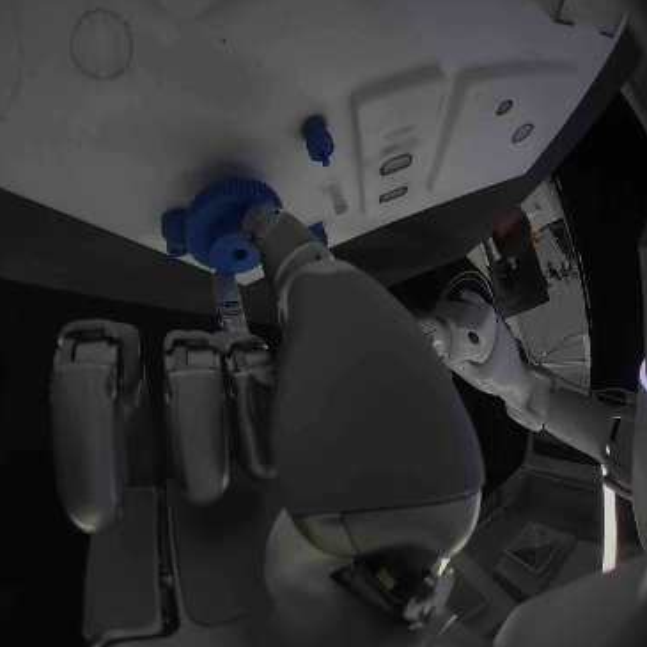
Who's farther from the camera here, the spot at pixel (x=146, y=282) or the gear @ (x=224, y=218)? The spot at pixel (x=146, y=282) is the farther one.
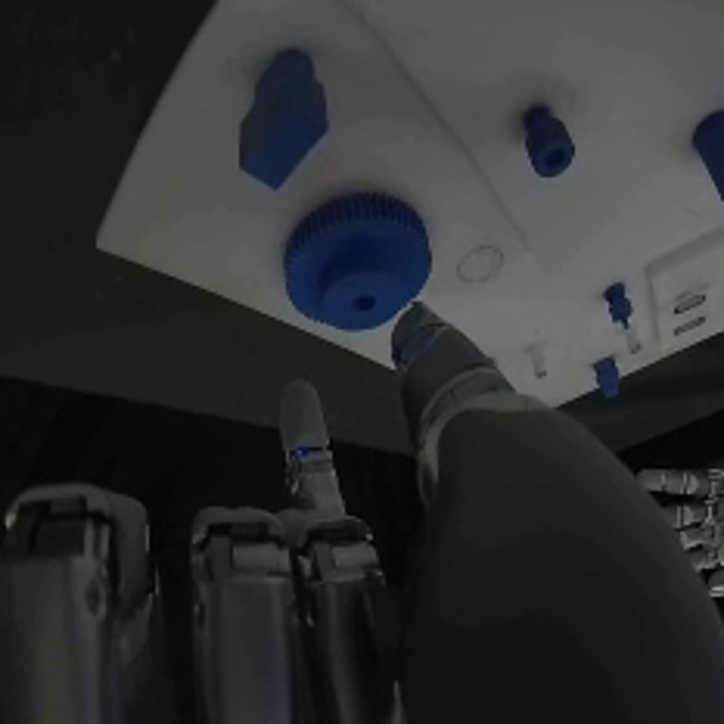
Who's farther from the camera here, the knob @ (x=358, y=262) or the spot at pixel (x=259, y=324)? The spot at pixel (x=259, y=324) is the farther one.
